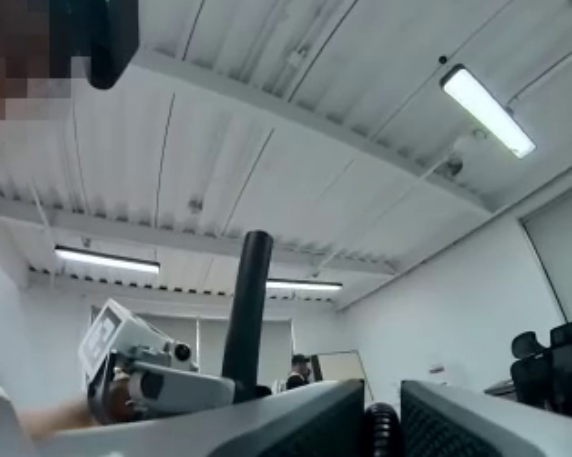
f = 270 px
(1) Tell me by how much the surface at (x=133, y=213) is farther from the camera than the surface at (x=379, y=6).
Solution: approx. 1.62 m
(2) Kindly provide the distance between the surface at (x=449, y=126) and the surface at (x=296, y=255).
Solution: approx. 2.44 m
(3) Need depth of the surface at (x=296, y=255) from the camera.
Solution: approx. 3.67 m
(4) What's the distance from my viewpoint to the surface at (x=221, y=177)?
Solution: approx. 2.52 m
(5) I'd like to know how much farther the surface at (x=148, y=206) is than the surface at (x=449, y=126) from where the camera is.
Solution: approx. 0.88 m
